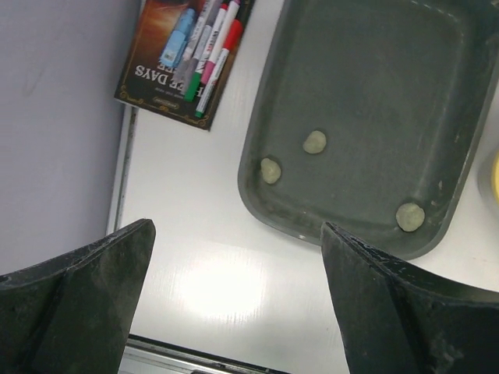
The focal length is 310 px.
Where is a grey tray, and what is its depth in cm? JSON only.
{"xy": [394, 77], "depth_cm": 40.9}
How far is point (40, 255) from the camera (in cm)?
37.4
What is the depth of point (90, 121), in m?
0.422
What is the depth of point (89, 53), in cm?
39.7
